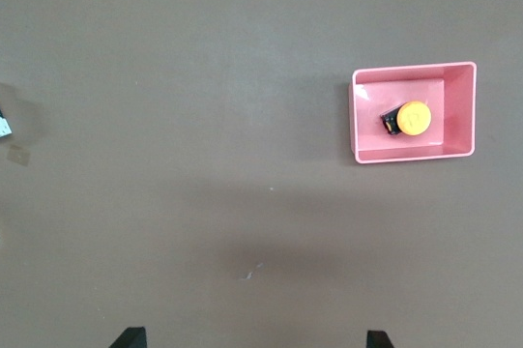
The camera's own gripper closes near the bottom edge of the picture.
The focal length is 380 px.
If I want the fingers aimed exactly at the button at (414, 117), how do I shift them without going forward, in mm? 162 millimetres to the right, then 127 millimetres up
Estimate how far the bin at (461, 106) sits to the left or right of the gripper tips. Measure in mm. 234 millimetres to the right
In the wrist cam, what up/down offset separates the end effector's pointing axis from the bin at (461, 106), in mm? 145 millimetres up
